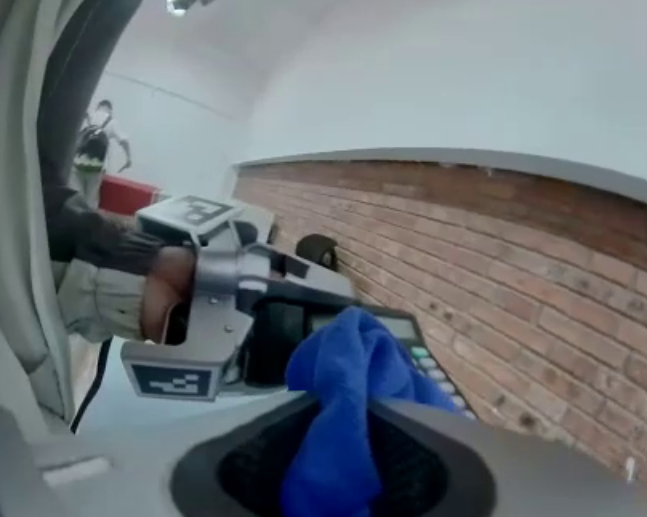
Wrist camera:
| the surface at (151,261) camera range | 5.6 in |
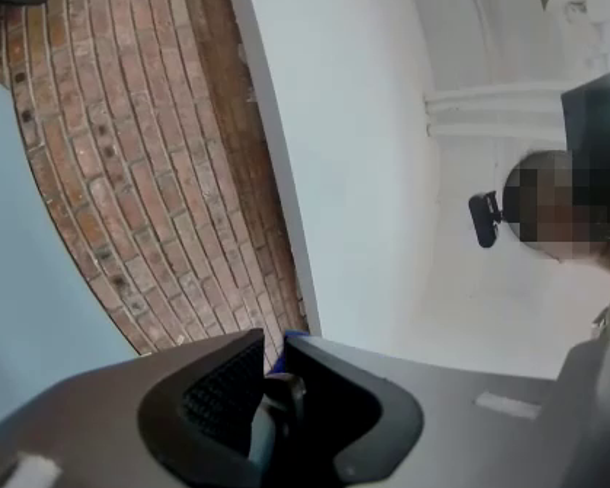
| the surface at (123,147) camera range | 16.5 in |
